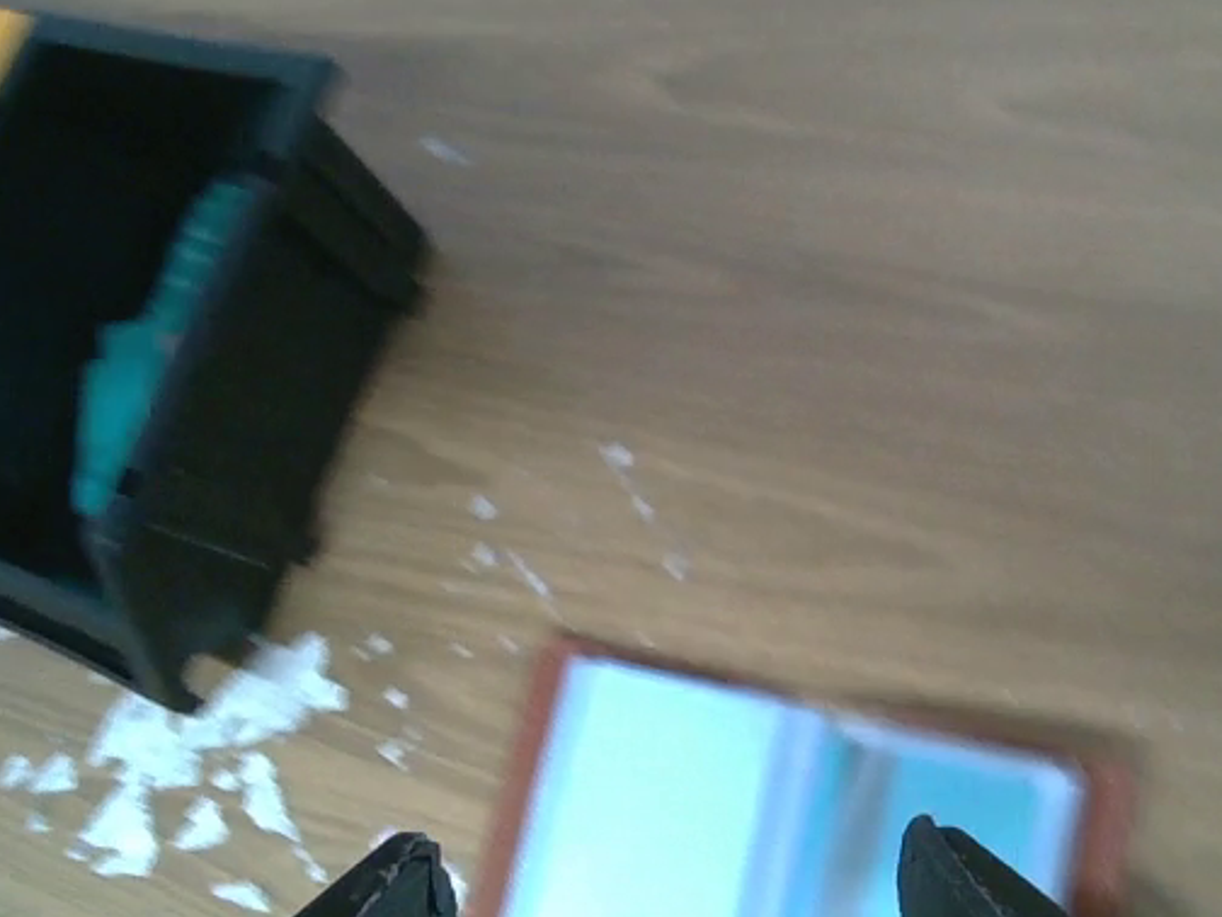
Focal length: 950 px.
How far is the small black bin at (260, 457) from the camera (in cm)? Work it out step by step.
Actual span: about 19.3 cm
Edge pixels: (4, 621), (279, 51)
Span in the image = sqrt((279 - 4)^2 + (621 - 51)^2) = 633 px
Distance from the camera = focal length * actual span / span in the image = 950 * 19.3 / 633 = 29.0 cm
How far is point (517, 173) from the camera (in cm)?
32.1
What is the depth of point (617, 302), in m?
0.30
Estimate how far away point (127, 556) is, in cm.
23.7
